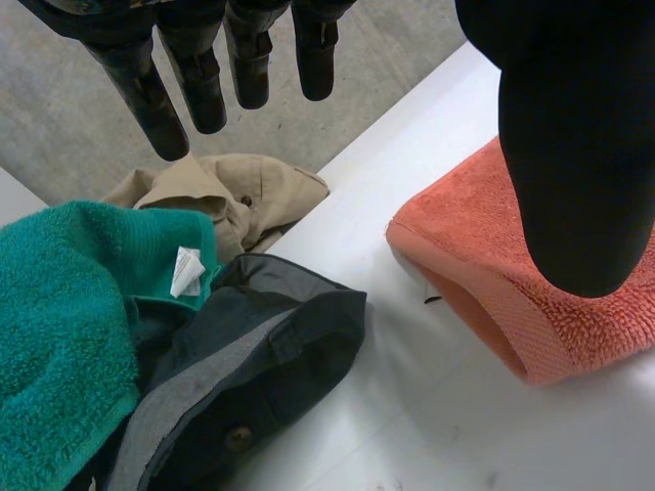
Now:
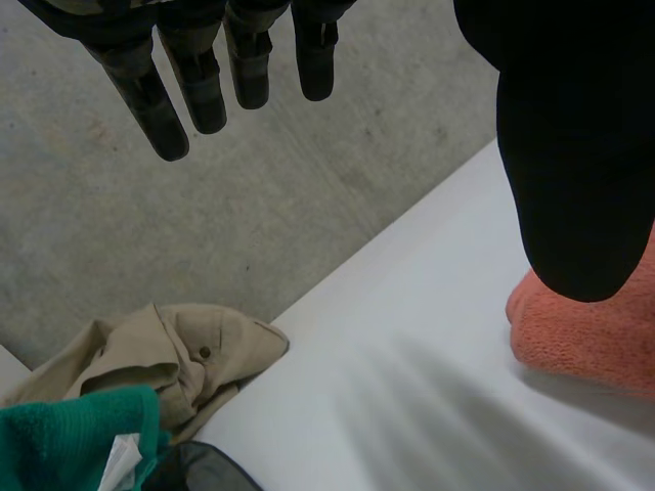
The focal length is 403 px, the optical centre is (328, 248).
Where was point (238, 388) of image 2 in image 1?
[282, 233]
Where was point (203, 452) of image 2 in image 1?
[263, 262]
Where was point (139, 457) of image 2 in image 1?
[202, 268]
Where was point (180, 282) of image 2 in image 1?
[213, 142]
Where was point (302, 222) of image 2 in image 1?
[334, 74]
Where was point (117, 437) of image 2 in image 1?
[180, 248]
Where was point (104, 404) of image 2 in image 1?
[165, 217]
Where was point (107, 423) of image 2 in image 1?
[170, 233]
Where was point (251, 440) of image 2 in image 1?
[305, 260]
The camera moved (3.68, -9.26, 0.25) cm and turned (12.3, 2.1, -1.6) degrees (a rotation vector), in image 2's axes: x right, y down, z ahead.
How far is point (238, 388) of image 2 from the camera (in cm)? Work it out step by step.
In image 1: (282, 233)
Lens distortion: small
Without the rotation = (282, 233) rotated by (-12.3, -2.1, 1.6) degrees = (265, 319)
Shift in y = 319 − 388 = -69 px
Pixels from centre = 319 − 248 = 71 px
Depth = (focal length × move down − pixels from centre × move ahead) / shift = (403 × (-9.26) − 71 × 0.25) / (-69) = (-3731.78 − 17.75) / (-69) = -3749.53 / (-69) = 54.3 cm
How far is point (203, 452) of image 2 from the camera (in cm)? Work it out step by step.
In image 1: (263, 262)
Lens distortion: small
Without the rotation = (263, 262) rotated by (-12.3, -2.1, 1.6) degrees = (244, 349)
Shift in y = 349 − 452 = -103 px
Pixels from centre = 349 − 248 = 101 px
Depth = (focal length × move down − pixels from centre × move ahead) / shift = (403 × (-9.26) − 101 × 0.25) / (-103) = (-3731.78 − 25.25) / (-103) = -3757.03 / (-103) = 36.5 cm
